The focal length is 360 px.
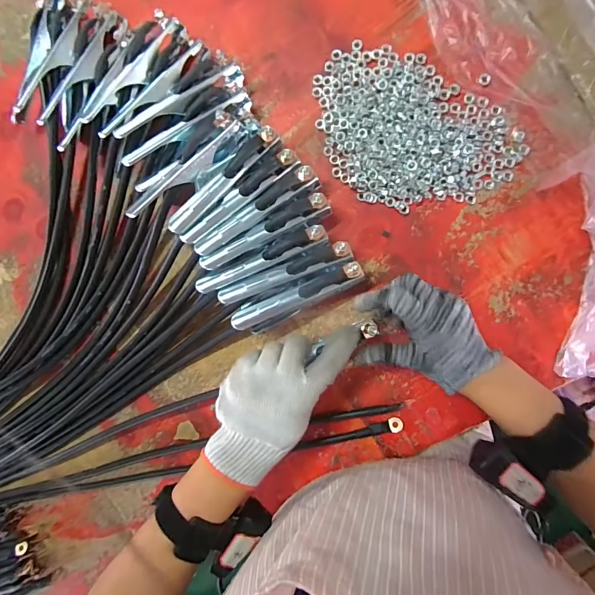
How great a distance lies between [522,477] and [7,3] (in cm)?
72.6

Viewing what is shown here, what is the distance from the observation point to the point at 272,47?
1.249ft

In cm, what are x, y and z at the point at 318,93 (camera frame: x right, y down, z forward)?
(2.1, -20.9, 37.2)

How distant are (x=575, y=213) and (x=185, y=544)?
0.482 m

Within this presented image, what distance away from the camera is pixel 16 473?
469 millimetres

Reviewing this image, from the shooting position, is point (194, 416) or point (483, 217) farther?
point (194, 416)

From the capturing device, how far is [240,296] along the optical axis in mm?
362

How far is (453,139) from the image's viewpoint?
1.164 feet

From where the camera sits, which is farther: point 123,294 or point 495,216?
point 123,294

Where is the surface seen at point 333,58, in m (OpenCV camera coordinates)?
(0.037, -0.243, 0.369)

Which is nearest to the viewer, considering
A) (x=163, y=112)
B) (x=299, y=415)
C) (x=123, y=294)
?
(x=299, y=415)

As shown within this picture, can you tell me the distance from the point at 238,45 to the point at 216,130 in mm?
121

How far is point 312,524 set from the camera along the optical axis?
26.1 centimetres

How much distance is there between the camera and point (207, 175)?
35.7cm

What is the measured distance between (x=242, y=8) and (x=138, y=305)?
1.118ft

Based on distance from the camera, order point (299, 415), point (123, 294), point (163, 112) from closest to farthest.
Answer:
point (299, 415) → point (163, 112) → point (123, 294)

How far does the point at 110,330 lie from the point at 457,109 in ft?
1.466

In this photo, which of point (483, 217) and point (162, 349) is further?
point (162, 349)

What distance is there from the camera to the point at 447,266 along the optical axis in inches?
14.74

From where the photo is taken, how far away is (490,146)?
35.9 centimetres

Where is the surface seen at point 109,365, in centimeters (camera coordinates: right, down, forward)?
(-22.6, 8.2, 43.7)

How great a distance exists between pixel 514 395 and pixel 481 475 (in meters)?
0.077

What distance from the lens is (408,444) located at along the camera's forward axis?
0.404 m
